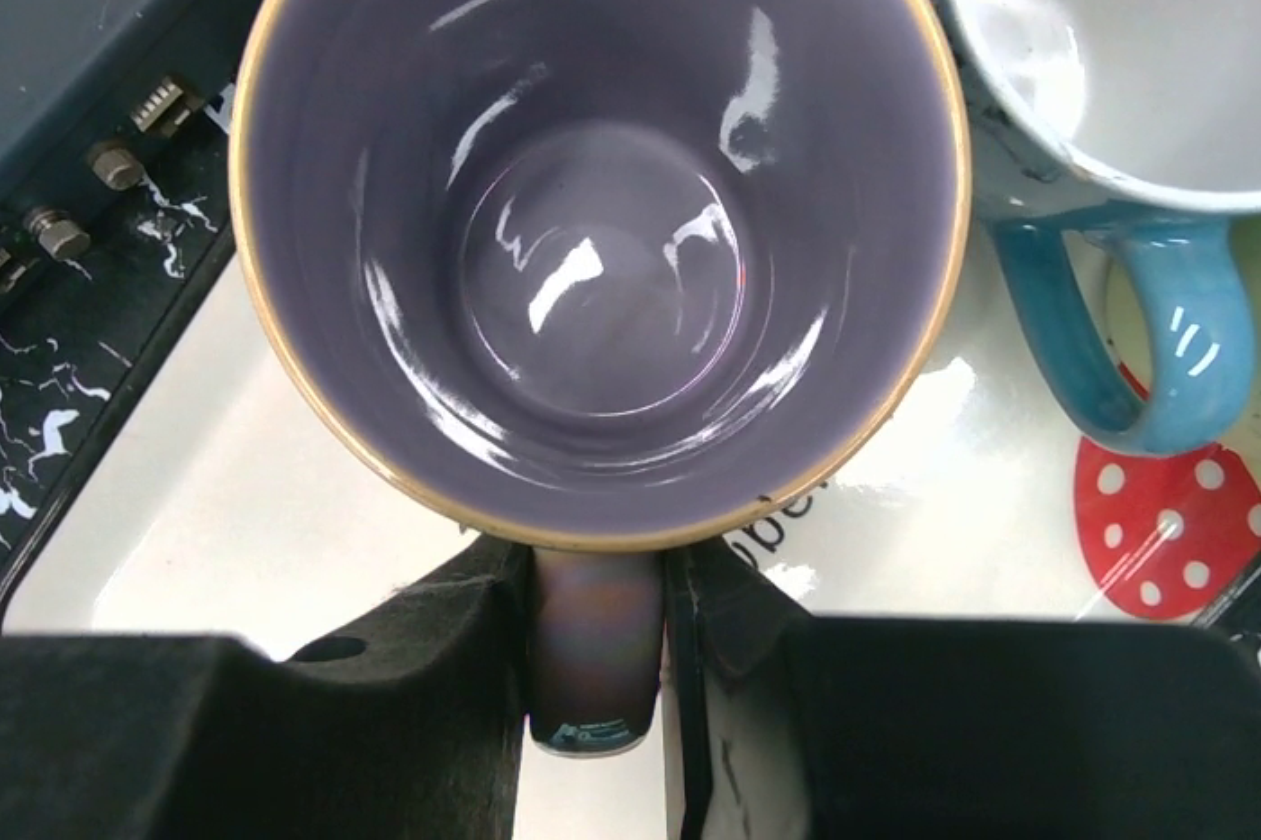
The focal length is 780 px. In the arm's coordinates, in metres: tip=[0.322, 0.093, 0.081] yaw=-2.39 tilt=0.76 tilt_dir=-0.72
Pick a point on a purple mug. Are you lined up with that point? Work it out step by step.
Purple mug: at (598, 186)
Spot straight below the gripper: (605, 507)
Offset right in the image ≈ 0.000 m
Offset up in the image ≈ 0.059 m
Image right, in the arm's axes = (cos(yaw), sin(yaw)) = (cos(-2.39), sin(-2.39)) = (-0.731, -0.683)
Image up, in the arm's axes = (-sin(yaw), cos(yaw)) = (0.683, -0.731)
Move = offset right × image right + offset up × image up = 0.000 × (-0.731, -0.683) + 0.059 × (0.683, -0.731) = (0.040, -0.043) m
Target = tip + move = (0.322, 0.093) + (0.040, -0.043) = (0.362, 0.050) m
Distance to move = √(0.040² + (-0.043)²) = 0.059 m
Lined up (within 0.02 m)? 0.059 ≥ 0.02, so no
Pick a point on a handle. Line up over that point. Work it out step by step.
Handle: at (1171, 249)
Spot straight below the gripper: (605, 507)
Offset right in the image ≈ 0.089 m
Offset up in the image ≈ 0.045 m
Image right, in the arm's axes = (cos(yaw), sin(yaw)) = (cos(-2.39), sin(-2.39)) = (-0.731, -0.683)
Image up, in the arm's axes = (-sin(yaw), cos(yaw)) = (0.683, -0.731)
Move = offset right × image right + offset up × image up = 0.089 × (-0.731, -0.683) + 0.045 × (0.683, -0.731) = (-0.034, -0.094) m
Target = tip + move = (0.322, 0.093) + (-0.034, -0.094) = (0.288, -0.001) m
Distance to move = √((-0.034)² + (-0.094)²) = 0.100 m
Already lined up (within 0.02 m)? 0.100 ≥ 0.02, so no
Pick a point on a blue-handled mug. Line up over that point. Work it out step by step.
Blue-handled mug: at (1182, 105)
Spot straight below the gripper: (605, 507)
Offset right in the image ≈ 0.116 m
Offset up in the image ≈ 0.079 m
Image right, in the arm's axes = (cos(yaw), sin(yaw)) = (cos(-2.39), sin(-2.39)) = (-0.731, -0.683)
Image up, in the arm's axes = (-sin(yaw), cos(yaw)) = (0.683, -0.731)
Move = offset right × image right + offset up × image up = 0.116 × (-0.731, -0.683) + 0.079 × (0.683, -0.731) = (-0.031, -0.137) m
Target = tip + move = (0.322, 0.093) + (-0.031, -0.137) = (0.291, -0.044) m
Distance to move = √((-0.031)² + (-0.137)²) = 0.140 m
Already lined up (within 0.02 m)? 0.140 ≥ 0.02, so no
